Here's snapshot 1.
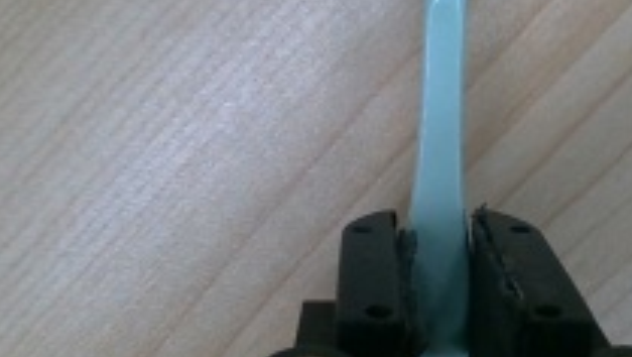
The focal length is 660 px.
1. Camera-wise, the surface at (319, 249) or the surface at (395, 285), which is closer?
The surface at (395, 285)
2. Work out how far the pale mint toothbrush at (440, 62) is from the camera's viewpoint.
0.115m
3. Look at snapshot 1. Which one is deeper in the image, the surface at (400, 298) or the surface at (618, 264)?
The surface at (618, 264)
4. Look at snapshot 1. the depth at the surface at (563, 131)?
0.116m
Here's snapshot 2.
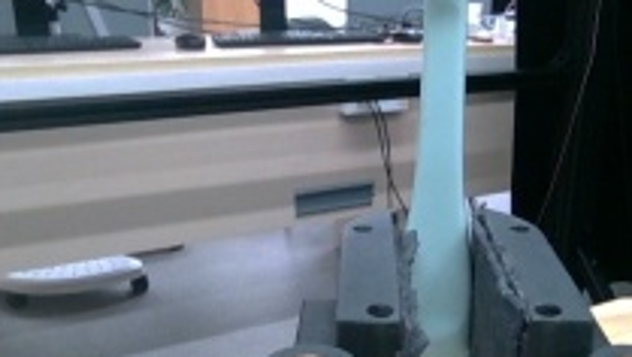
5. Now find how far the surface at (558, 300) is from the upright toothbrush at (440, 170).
0.035m
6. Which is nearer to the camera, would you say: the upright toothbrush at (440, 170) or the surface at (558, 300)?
The surface at (558, 300)
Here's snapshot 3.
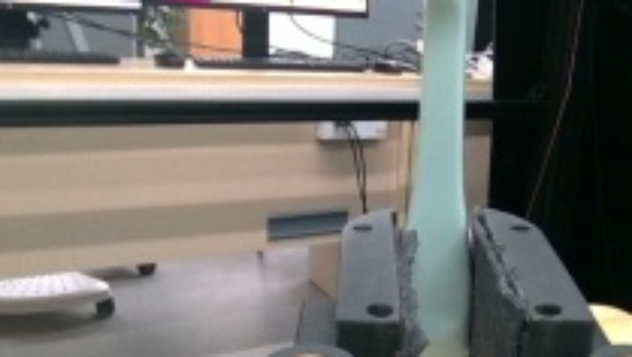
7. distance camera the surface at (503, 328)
0.080m
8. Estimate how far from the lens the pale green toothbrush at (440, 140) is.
0.107m
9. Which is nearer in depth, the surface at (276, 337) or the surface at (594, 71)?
The surface at (594, 71)
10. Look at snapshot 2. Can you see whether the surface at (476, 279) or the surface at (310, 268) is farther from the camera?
The surface at (310, 268)
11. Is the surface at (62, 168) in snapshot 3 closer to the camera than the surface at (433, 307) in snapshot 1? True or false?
False
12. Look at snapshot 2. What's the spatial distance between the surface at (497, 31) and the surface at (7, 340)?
1.576m
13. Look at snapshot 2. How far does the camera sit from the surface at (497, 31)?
1.843m
